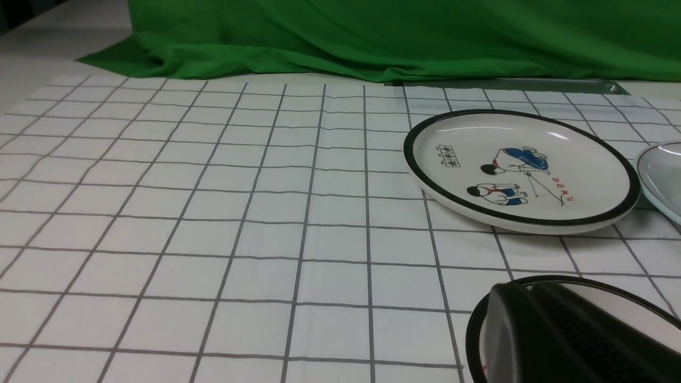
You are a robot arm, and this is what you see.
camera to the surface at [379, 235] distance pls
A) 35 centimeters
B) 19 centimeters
A)
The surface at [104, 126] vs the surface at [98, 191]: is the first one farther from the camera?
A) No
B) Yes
B)
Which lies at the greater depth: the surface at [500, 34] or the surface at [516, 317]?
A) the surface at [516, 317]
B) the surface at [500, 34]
B)
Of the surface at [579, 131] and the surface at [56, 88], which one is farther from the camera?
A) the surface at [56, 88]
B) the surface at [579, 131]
A)
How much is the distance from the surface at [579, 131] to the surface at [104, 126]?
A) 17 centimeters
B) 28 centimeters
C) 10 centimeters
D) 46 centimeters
D)
